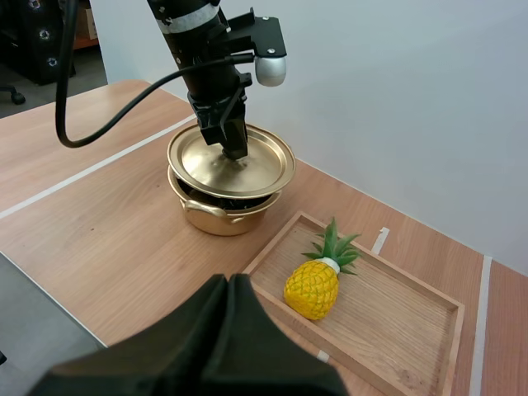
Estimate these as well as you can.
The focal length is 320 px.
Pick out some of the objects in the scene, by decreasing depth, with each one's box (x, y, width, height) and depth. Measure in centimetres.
- gold metal pot: [167, 166, 113, 70], 42.2 cm
- wooden tray: [244, 212, 220, 184], 39.3 cm
- yellow toy pineapple: [284, 219, 76, 101], 35.1 cm

